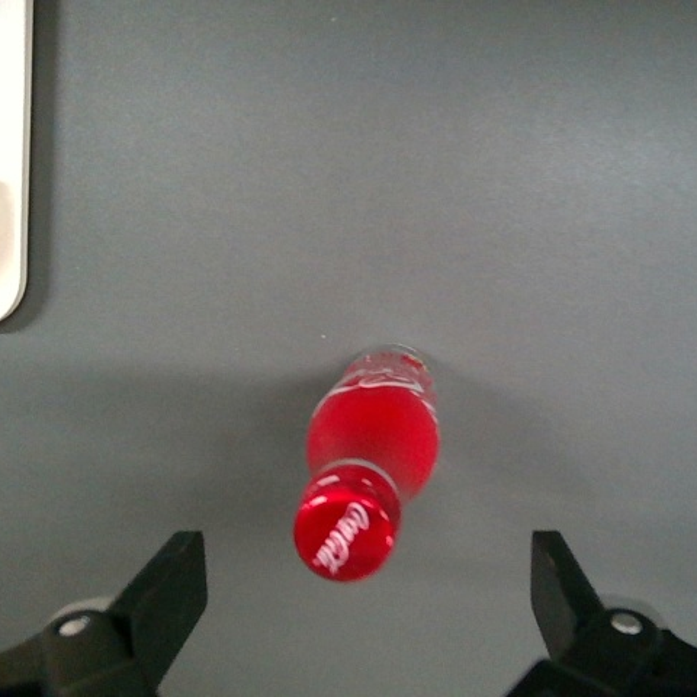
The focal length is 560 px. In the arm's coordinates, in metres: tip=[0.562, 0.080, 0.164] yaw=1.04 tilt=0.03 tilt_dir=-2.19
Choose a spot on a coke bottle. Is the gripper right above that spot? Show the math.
Coke bottle: pixel (372, 436)
Going straight down, the gripper lands at: (362, 541)
Gap right in the picture ≈ 0.001 m
Gap up in the picture ≈ 0.022 m
Picture right, in the arm's axes = (cos(yaw), sin(yaw)) = (cos(1.04), sin(1.04)) = (0.506, 0.862)
Picture up, in the arm's axes = (-sin(yaw), cos(yaw)) = (-0.862, 0.506)
Move = gap right * picture right + gap up * picture up = 0.001 * (0.506, 0.862) + 0.022 * (-0.862, 0.506) = (-0.018, 0.012) m
Goal = tip + move = (0.562, 0.080) + (-0.018, 0.012) = (0.544, 0.092) m
Length of the move = sqrt((-0.018)^2 + 0.012^2) = 0.022 m
Lined up (within 0.02 m)? 0.022 >= 0.02, so no
